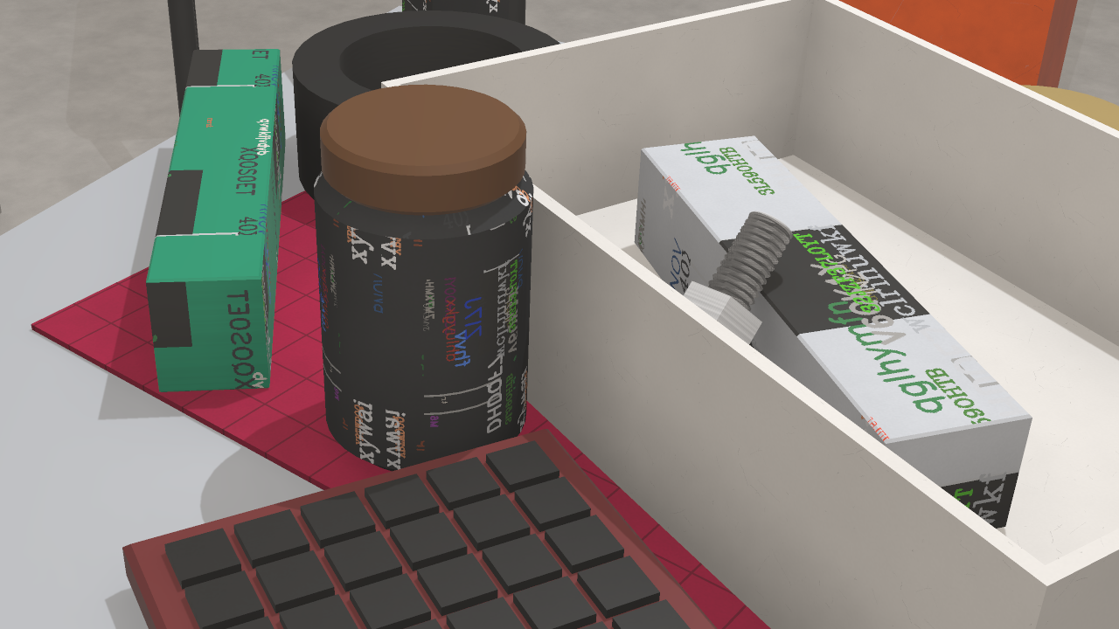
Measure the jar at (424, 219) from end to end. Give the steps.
True size ≈ 11.0 cm
Edge pixels: (417, 85), (437, 457)
Size in pixels = √((437 - 417)² + (457 - 85)²) = 373 px
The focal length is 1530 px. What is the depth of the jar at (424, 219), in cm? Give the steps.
Depth = focal length · true size / size in pixels = 1530 · 11.0 / 373 = 45.1 cm
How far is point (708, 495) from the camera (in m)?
0.423
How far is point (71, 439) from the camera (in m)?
0.478
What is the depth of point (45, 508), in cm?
44.9
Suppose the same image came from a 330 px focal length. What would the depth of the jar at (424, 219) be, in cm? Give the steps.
Depth = focal length · true size / size in pixels = 330 · 11.0 / 373 = 9.7 cm
